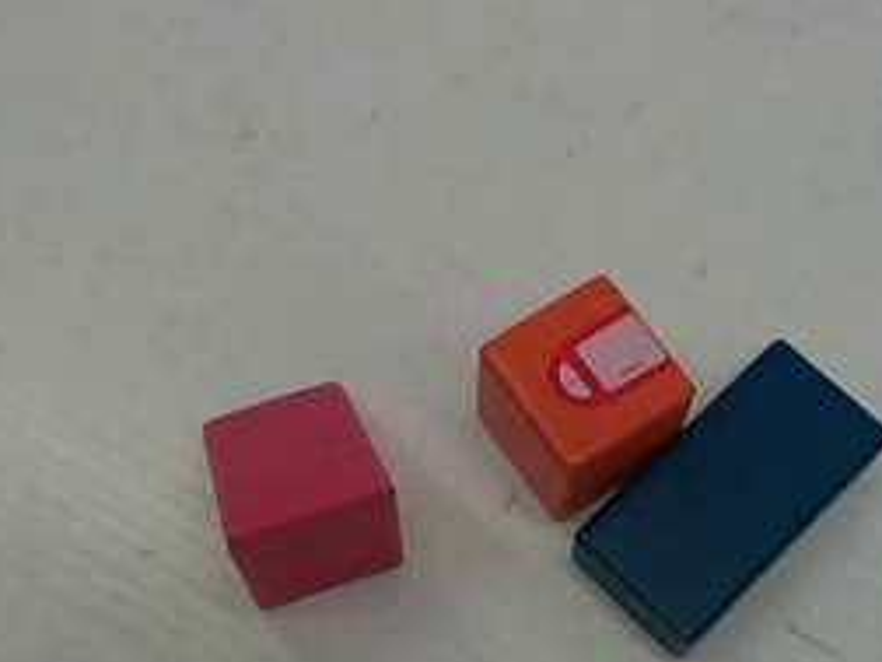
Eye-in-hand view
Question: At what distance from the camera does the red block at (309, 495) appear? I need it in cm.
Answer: 23.3 cm

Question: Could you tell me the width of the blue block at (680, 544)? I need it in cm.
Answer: 2.8 cm

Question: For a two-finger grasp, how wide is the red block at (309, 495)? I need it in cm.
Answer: 2.8 cm

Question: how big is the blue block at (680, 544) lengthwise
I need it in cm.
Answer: 6.0 cm

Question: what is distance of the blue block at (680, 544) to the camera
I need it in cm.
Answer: 25.4 cm

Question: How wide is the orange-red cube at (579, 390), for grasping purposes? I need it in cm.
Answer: 3.5 cm

